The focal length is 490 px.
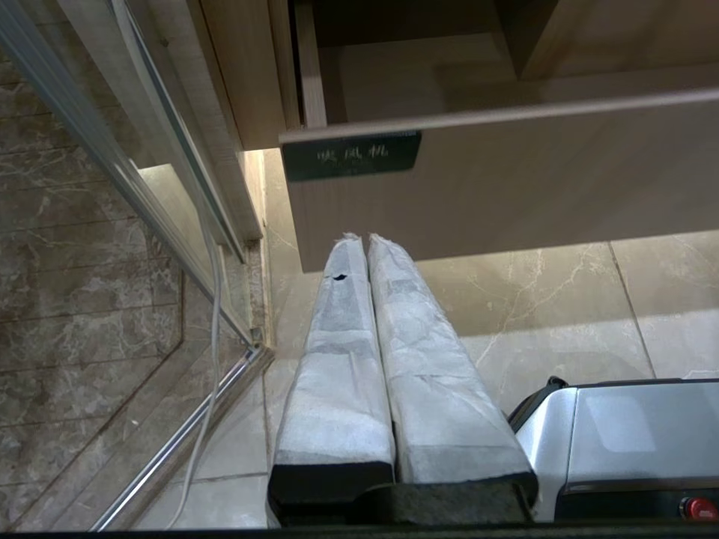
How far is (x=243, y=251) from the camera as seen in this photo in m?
0.26

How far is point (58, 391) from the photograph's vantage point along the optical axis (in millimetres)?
229

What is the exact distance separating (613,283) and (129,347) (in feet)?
0.85

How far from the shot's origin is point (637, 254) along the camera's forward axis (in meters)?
0.28

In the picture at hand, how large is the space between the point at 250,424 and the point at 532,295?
6.36 inches

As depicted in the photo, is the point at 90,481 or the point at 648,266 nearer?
the point at 90,481

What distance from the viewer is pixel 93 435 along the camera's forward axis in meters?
0.22

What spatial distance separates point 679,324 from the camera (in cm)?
26.5

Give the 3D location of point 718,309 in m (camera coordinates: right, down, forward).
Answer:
(0.190, 0.021, 0.270)

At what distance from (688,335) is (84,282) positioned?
1.052 ft

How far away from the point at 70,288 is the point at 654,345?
308mm

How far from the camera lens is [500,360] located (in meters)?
0.25

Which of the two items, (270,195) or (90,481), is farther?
(270,195)

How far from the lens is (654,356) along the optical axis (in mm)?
257

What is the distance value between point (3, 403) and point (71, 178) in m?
0.13

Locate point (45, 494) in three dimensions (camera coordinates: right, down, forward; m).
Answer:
(-0.148, 0.106, 0.213)

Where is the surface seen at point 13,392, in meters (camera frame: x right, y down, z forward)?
(-0.173, 0.062, 0.226)

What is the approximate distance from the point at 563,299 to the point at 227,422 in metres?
0.19

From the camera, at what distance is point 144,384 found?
0.769 ft

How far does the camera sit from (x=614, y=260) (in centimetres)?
27.3
